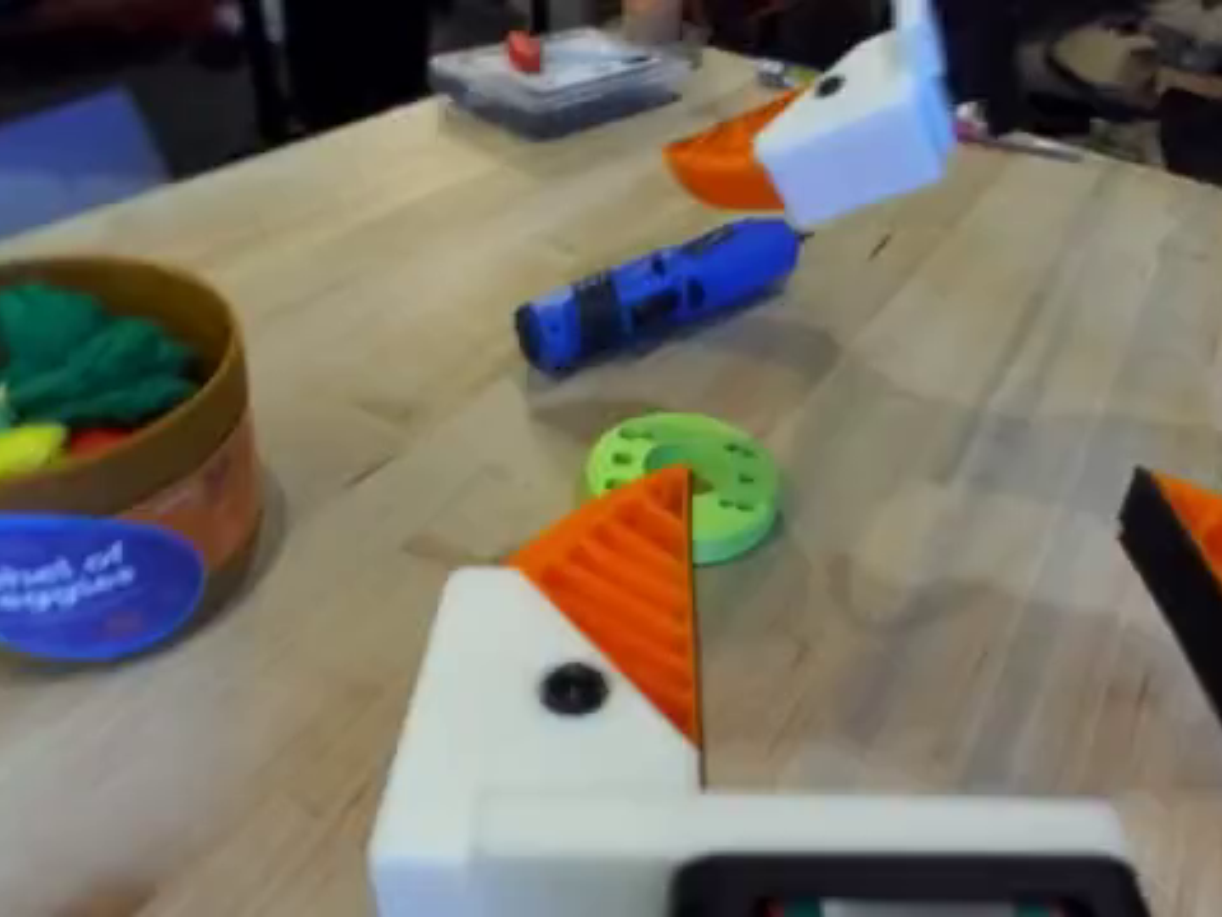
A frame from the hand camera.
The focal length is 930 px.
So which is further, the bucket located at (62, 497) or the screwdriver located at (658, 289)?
the screwdriver

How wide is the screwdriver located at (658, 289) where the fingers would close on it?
4.6 cm

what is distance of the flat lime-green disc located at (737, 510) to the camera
40.1 cm

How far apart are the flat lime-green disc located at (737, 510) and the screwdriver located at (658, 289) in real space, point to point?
16.7 cm

